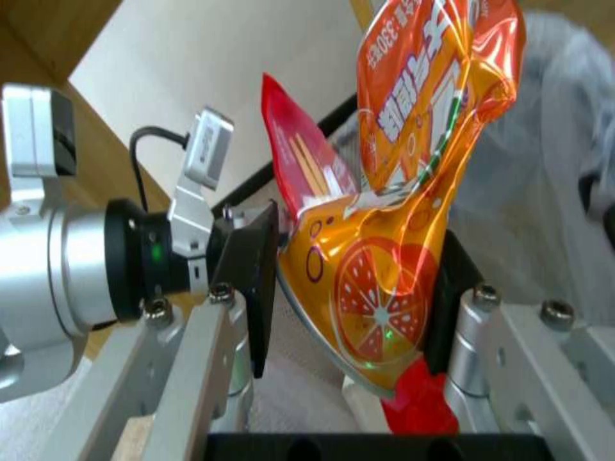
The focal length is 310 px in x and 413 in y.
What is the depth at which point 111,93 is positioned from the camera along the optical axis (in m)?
1.03

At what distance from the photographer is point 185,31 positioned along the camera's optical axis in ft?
3.02

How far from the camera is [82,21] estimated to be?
2.036ft

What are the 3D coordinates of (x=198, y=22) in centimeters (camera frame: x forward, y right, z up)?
(90.3, -31.9, 45.2)

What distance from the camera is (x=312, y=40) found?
0.92 metres

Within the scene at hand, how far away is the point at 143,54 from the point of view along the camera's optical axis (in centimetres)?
95.9

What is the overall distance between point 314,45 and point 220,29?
0.915ft

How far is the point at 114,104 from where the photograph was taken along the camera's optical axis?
41.14 inches

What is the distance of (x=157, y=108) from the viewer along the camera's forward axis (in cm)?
104.5

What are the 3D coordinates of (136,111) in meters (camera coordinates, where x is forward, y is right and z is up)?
(1.054, -0.582, 0.300)

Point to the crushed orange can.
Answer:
(398, 212)

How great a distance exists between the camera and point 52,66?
26.25 inches

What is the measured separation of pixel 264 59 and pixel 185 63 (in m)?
0.25

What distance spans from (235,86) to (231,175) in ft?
0.85

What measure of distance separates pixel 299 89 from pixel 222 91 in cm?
24.8
